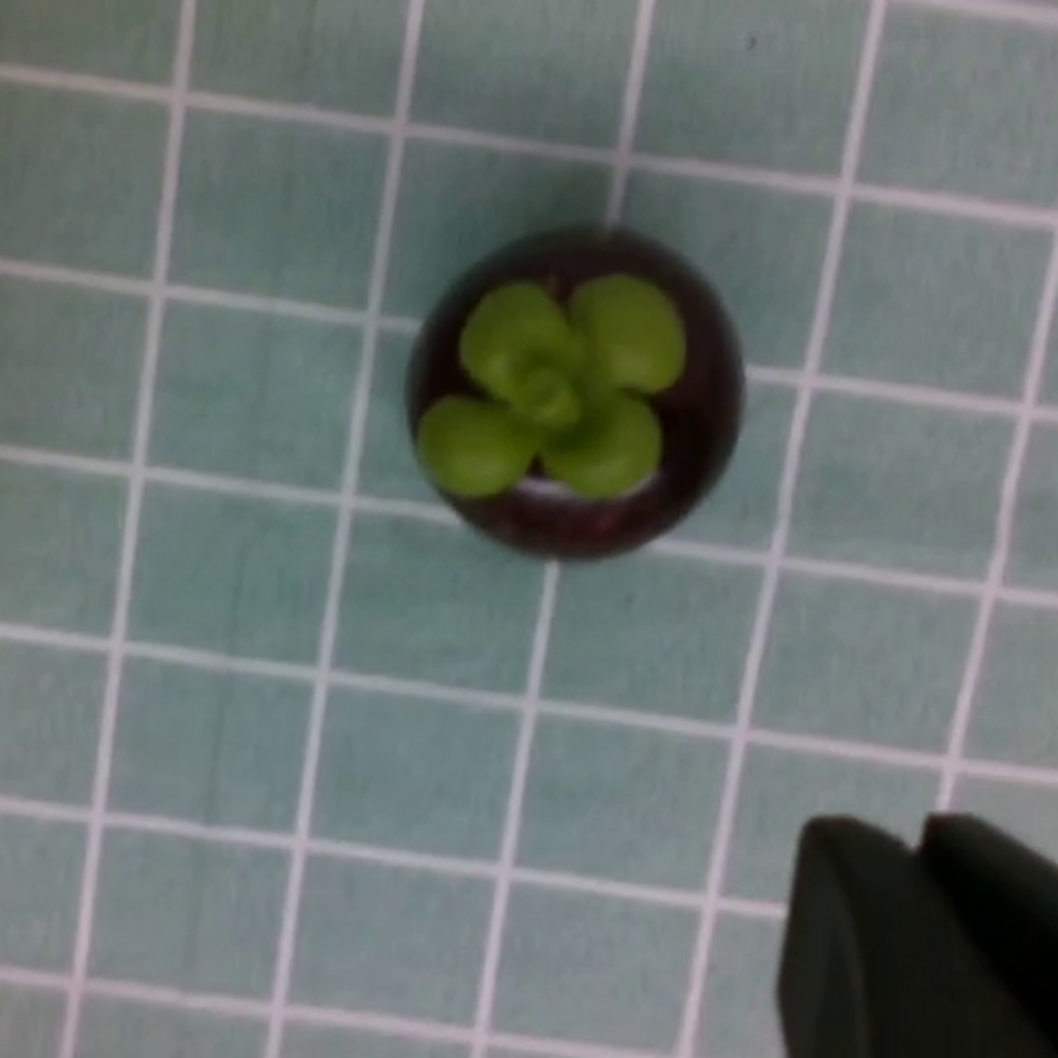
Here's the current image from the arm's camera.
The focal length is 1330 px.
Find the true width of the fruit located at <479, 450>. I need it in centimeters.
roughly 2 centimeters
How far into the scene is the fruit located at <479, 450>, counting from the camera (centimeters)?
It's roughly 24 centimeters from the lens.
